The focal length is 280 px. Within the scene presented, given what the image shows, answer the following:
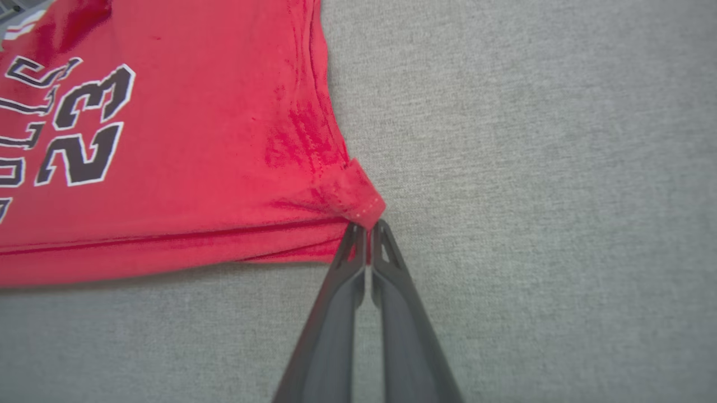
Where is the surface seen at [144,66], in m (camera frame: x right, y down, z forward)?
(-0.145, -0.091, 0.182)

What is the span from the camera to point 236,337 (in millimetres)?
132

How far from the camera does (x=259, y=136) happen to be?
0.475 ft

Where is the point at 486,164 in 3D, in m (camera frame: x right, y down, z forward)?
(0.059, -0.016, 0.127)

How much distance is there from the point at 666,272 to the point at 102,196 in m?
0.280

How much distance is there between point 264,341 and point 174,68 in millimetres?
176

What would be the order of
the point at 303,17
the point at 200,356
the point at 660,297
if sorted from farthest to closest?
the point at 303,17
the point at 200,356
the point at 660,297

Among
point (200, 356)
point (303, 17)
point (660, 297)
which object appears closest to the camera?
point (660, 297)

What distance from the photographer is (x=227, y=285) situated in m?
0.138

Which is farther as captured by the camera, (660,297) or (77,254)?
(77,254)

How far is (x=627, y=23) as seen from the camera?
0.133 meters

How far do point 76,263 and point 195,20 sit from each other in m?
0.169

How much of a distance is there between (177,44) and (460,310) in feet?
0.762

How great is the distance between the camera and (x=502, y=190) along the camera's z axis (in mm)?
123

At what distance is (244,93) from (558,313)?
0.185 meters

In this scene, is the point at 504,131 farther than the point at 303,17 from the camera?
No

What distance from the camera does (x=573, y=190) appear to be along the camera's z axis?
0.117 meters

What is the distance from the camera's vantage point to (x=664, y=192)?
0.110 metres

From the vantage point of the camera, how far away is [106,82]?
189 mm

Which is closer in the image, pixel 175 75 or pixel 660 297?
pixel 660 297

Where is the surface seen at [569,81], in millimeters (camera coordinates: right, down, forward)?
(102, -57, 130)

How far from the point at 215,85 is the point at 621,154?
0.211 meters

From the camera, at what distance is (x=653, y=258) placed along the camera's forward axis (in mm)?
105
